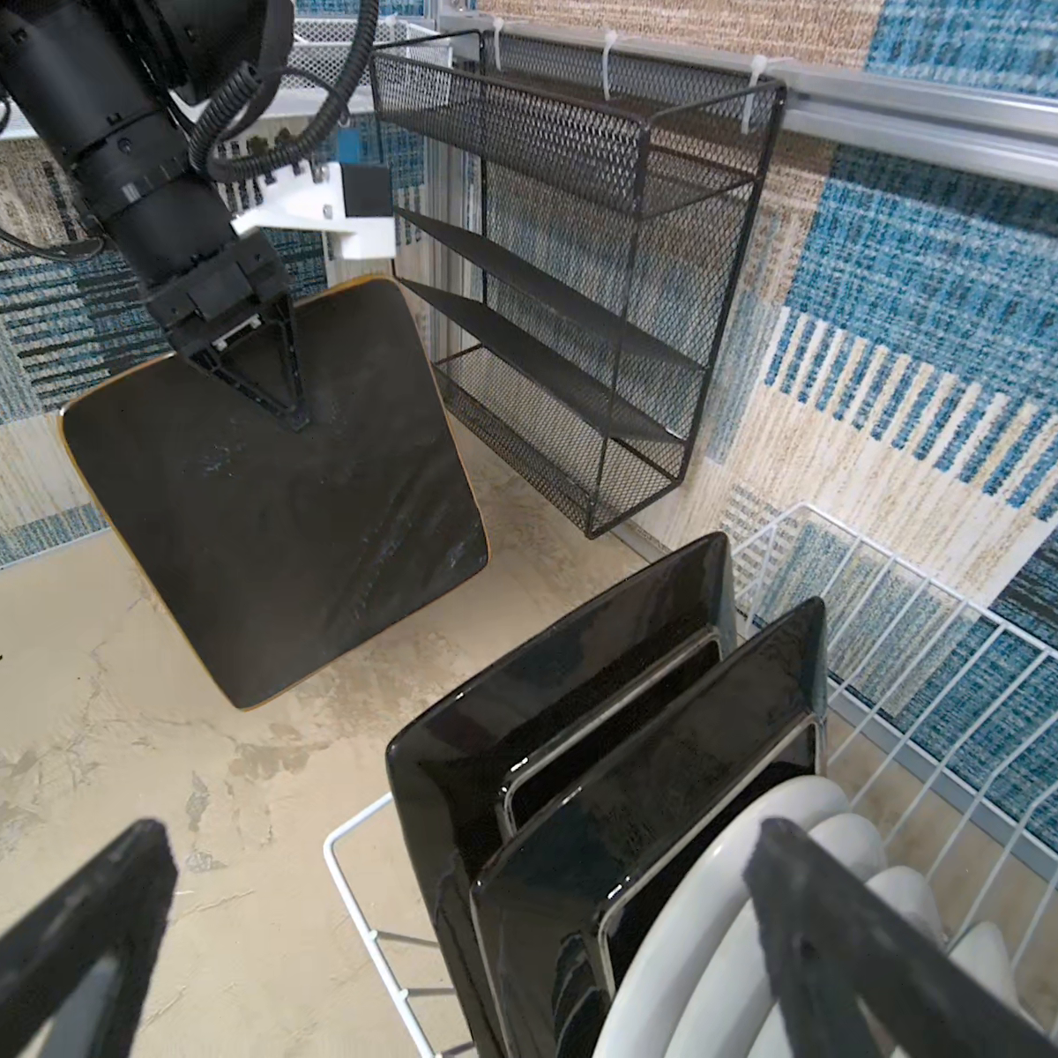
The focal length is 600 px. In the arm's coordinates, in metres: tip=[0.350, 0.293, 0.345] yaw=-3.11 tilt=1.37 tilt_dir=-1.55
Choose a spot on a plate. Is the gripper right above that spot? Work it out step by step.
Plate: at (574, 887)
Where the gripper would land: below the picture
Gap right in the picture ≈ 0.044 m
Gap up in the picture ≈ 0.048 m
Picture right, in the arm's axes = (cos(yaw), sin(yaw)) = (cos(-3.11), sin(-3.11)) = (-1.000, -0.032)
Picture up, in the arm's axes = (-sin(yaw), cos(yaw)) = (0.032, -1.000)
Move = gap right × picture right + gap up × picture up = 0.044 × (-1.000, -0.032) + 0.048 × (0.032, -1.000) = (-0.042, -0.049) m
Target = tip + move = (0.350, 0.293) + (-0.042, -0.049) = (0.308, 0.244) m
Distance to move = √((-0.042)² + (-0.049)²) = 0.065 m
Lined up (within 0.02 m)? 0.065 ≥ 0.02, so no
